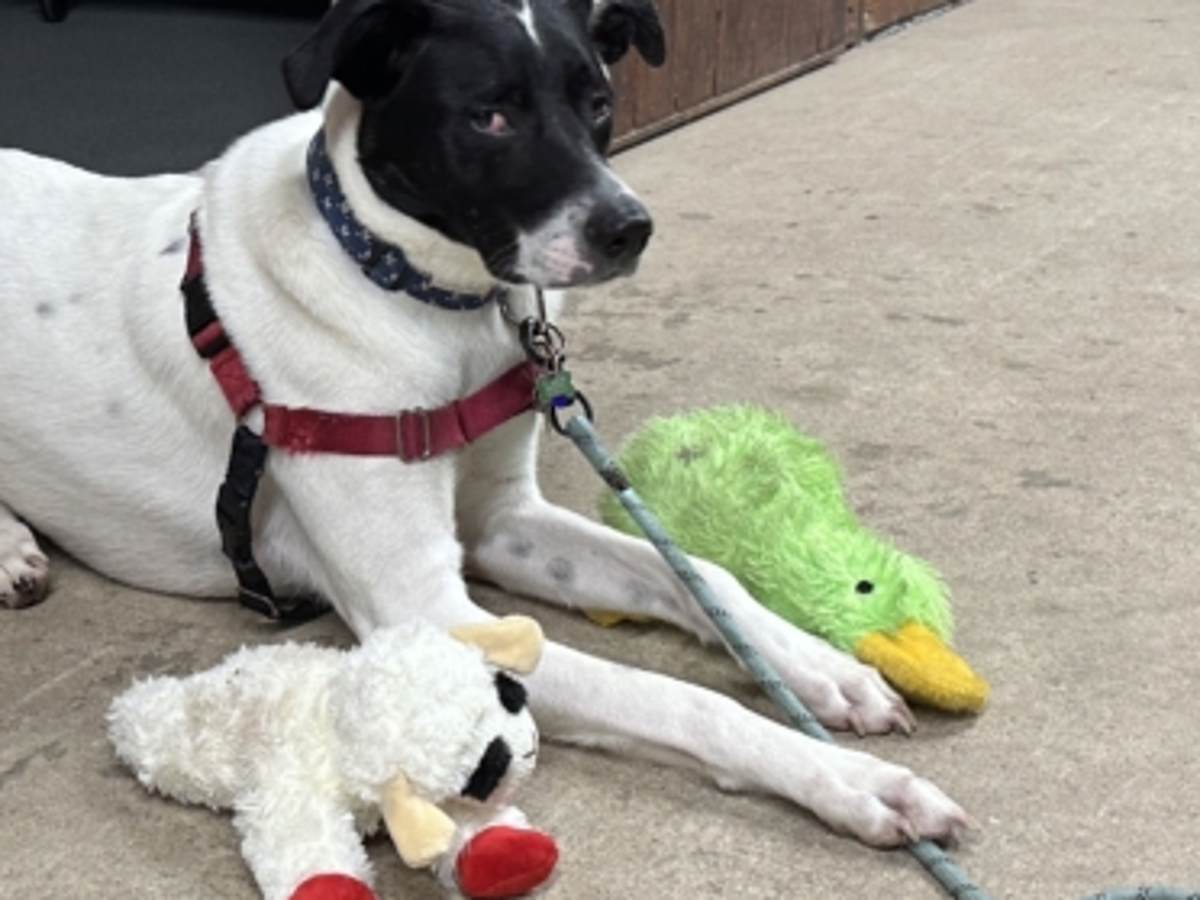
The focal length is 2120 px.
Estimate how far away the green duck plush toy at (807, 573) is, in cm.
201.6
